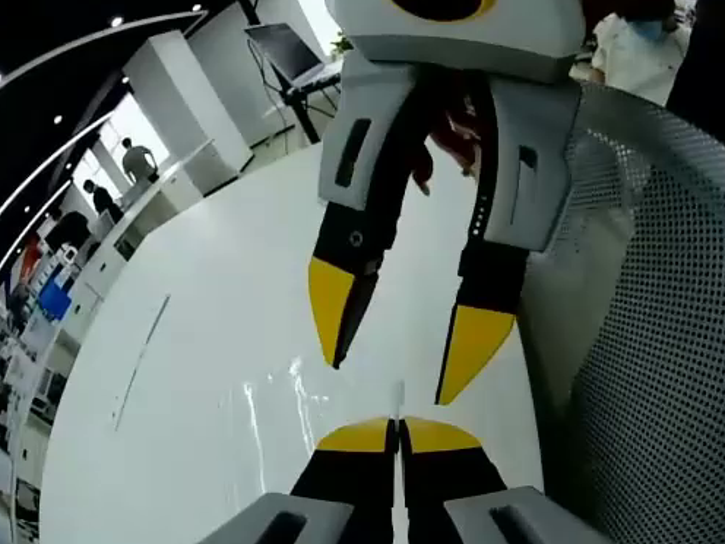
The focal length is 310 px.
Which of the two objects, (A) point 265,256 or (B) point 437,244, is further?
(A) point 265,256

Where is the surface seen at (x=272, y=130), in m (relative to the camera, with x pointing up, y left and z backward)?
(2.286, 1.505, -4.551)

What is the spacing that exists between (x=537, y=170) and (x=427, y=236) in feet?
0.804

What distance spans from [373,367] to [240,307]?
0.749 ft

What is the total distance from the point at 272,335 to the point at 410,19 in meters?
0.320

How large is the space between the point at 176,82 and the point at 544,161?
466.0 centimetres

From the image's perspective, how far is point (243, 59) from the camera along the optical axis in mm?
3695

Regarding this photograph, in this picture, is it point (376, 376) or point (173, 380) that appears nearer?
point (376, 376)

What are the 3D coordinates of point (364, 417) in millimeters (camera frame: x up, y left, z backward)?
(-112, 0, -222)

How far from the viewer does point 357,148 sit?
0.111m

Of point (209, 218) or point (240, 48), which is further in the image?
point (240, 48)

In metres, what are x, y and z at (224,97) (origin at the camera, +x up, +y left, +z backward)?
(2.805, 2.303, -4.094)

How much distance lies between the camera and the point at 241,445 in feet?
0.808

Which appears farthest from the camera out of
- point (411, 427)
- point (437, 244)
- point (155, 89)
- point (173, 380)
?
point (155, 89)

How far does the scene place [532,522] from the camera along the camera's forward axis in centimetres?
4.0

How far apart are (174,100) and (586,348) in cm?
475.9

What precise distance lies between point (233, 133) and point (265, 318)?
463.2cm

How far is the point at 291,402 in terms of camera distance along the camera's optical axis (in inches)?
10.19

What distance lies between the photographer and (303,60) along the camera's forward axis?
81.8 cm

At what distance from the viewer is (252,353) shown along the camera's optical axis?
12.81 inches

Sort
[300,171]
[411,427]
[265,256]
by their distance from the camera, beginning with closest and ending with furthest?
[411,427] → [265,256] → [300,171]

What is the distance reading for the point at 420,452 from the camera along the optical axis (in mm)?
79

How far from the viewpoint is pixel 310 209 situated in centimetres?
49.4
